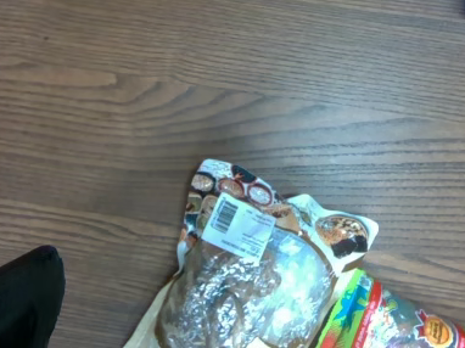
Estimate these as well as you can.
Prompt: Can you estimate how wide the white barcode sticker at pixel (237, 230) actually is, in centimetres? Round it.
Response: 5 centimetres.

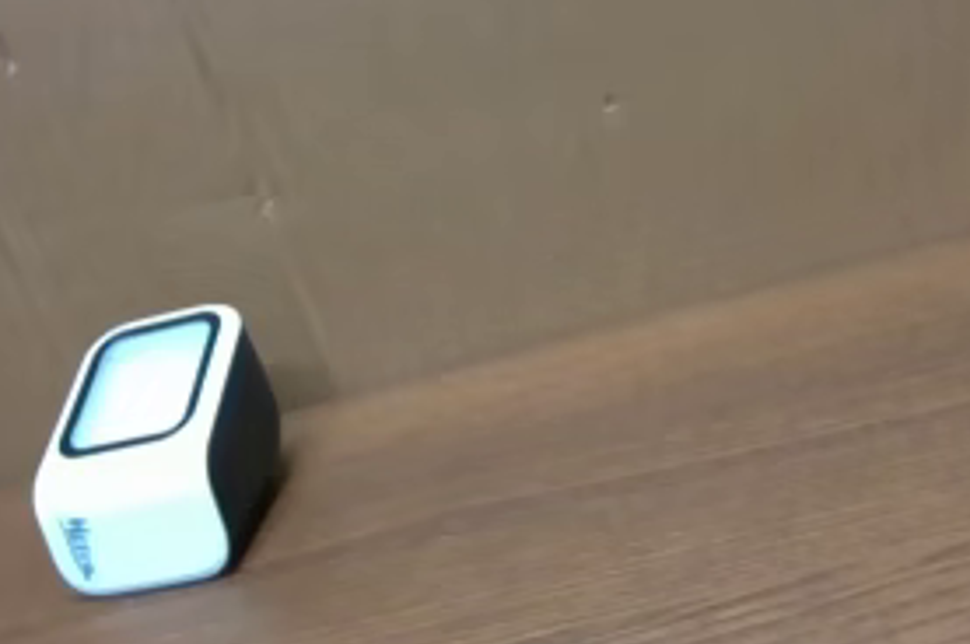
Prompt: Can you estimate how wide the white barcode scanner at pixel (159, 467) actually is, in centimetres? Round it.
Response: 12 centimetres.

